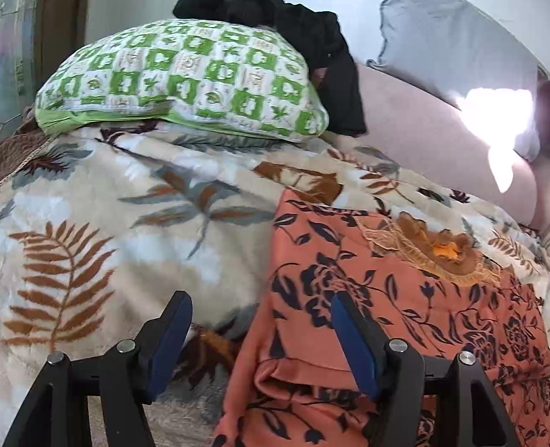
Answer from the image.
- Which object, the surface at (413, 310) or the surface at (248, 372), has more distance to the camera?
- The surface at (413, 310).
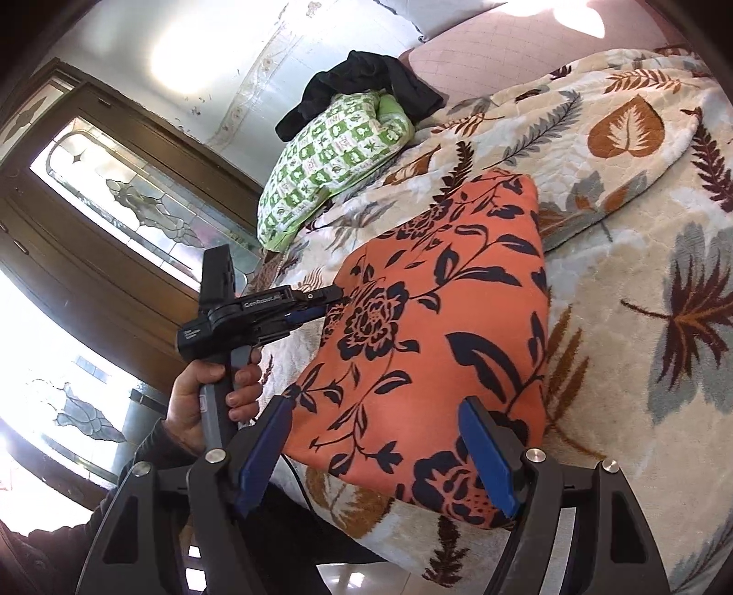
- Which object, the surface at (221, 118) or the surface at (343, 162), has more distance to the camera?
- The surface at (221, 118).
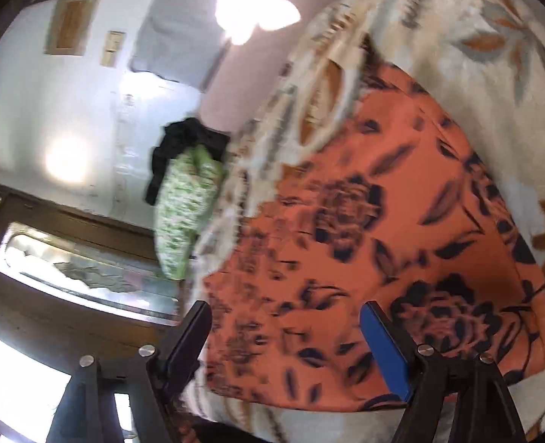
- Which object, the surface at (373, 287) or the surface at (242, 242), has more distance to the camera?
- The surface at (242, 242).
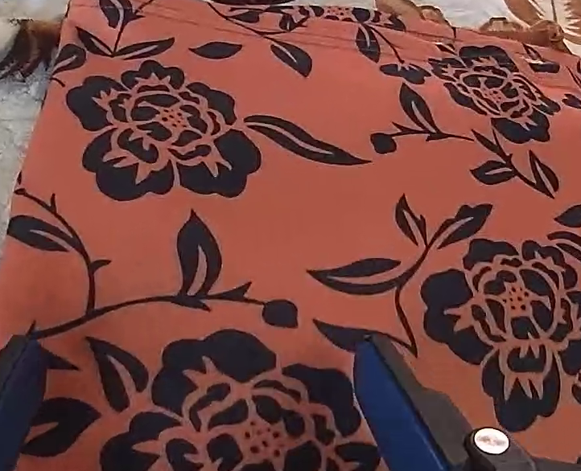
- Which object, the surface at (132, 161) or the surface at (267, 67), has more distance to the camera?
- The surface at (267, 67).
